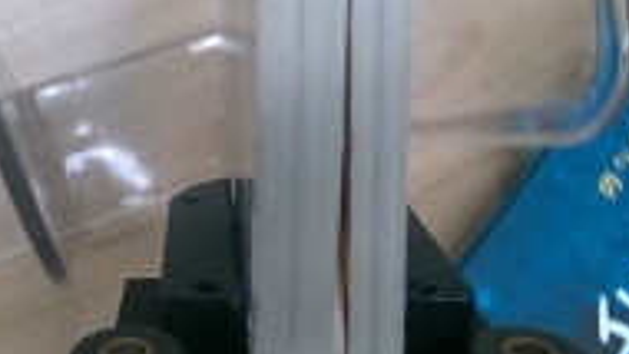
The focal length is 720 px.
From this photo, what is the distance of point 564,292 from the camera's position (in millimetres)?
234

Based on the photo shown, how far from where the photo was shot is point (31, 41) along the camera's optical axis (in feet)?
0.683

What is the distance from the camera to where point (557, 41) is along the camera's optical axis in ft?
0.872

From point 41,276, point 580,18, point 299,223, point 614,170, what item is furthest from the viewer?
point 580,18

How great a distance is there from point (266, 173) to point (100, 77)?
0.160m

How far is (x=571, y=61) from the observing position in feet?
0.879

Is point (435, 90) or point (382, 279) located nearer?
point (382, 279)

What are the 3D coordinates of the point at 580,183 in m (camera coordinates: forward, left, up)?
(0.235, -0.081, -0.003)

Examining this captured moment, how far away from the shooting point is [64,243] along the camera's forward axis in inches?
8.36

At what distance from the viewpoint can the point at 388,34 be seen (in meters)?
0.073

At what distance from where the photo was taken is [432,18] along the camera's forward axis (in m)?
0.250

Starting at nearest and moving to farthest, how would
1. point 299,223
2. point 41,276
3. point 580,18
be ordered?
point 299,223
point 41,276
point 580,18

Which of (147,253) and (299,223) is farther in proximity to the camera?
(147,253)

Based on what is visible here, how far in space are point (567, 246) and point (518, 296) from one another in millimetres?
22

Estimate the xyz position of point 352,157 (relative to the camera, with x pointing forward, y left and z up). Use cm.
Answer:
(7.3, -0.3, 0.2)

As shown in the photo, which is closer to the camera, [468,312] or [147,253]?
[468,312]

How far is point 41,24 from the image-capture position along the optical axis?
20.9 cm

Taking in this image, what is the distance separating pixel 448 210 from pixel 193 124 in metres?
0.092

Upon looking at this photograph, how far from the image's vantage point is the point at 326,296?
7.2 cm

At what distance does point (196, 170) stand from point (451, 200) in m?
0.089

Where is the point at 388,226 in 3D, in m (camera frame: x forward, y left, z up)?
(0.074, -0.007, -0.005)

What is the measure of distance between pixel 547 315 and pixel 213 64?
13.0 centimetres

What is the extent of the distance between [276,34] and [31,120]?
160 mm
